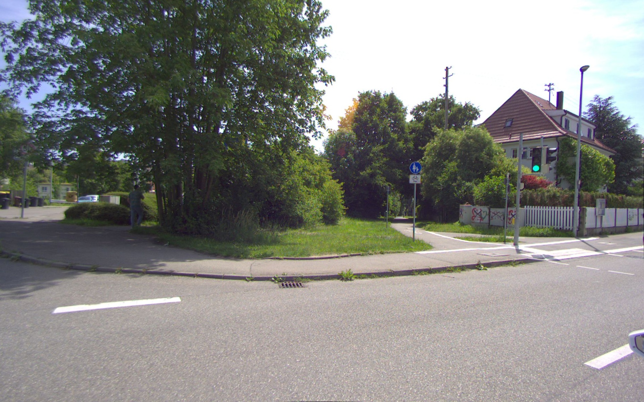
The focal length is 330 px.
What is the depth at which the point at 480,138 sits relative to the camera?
1093 inches

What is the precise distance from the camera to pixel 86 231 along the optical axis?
1160cm

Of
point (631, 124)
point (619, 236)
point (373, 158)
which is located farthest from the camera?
point (631, 124)

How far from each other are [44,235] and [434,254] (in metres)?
11.4

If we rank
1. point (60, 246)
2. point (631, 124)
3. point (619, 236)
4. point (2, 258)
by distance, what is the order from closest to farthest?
point (2, 258) < point (60, 246) < point (619, 236) < point (631, 124)

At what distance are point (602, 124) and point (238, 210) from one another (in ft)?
147

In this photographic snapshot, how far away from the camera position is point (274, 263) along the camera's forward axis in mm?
7758

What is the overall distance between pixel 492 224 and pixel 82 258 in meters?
19.5

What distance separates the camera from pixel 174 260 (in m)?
7.75

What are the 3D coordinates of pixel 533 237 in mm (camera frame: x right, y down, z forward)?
(9892, 1558, 15607)

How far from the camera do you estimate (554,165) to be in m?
27.7

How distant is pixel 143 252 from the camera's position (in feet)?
28.2

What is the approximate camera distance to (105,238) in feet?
34.2

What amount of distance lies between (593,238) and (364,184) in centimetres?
2438

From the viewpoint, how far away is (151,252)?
8.68m

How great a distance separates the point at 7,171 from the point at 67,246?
3075 centimetres

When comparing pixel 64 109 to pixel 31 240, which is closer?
pixel 31 240

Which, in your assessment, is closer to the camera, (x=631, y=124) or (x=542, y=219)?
(x=542, y=219)

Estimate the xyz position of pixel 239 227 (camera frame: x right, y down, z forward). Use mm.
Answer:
(-2963, 826, 11548)

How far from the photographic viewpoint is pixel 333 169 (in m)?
35.1

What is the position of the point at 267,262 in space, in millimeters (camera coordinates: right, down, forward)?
(-1359, 1359, 7914)

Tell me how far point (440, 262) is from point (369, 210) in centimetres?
3177

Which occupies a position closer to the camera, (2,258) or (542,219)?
(2,258)
